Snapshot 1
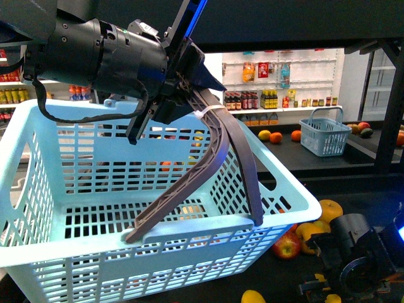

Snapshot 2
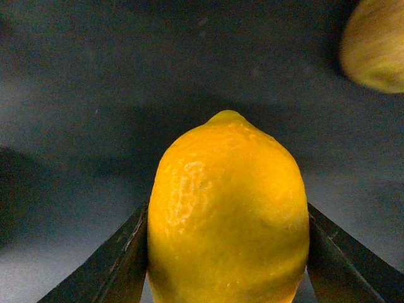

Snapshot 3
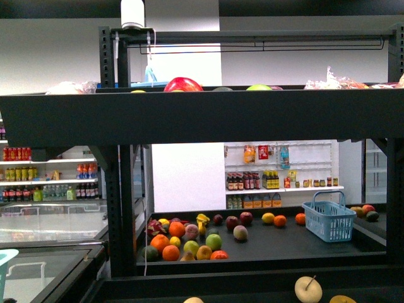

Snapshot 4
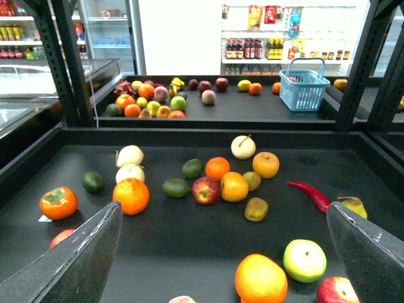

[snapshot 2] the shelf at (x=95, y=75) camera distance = 15.1 centimetres
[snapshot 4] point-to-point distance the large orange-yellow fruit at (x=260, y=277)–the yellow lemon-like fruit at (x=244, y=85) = 135.5 centimetres
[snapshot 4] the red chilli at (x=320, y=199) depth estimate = 69.7 centimetres
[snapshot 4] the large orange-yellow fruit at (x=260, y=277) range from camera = 44.0 centimetres
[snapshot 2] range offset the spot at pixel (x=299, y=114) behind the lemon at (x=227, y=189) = 7.8 centimetres
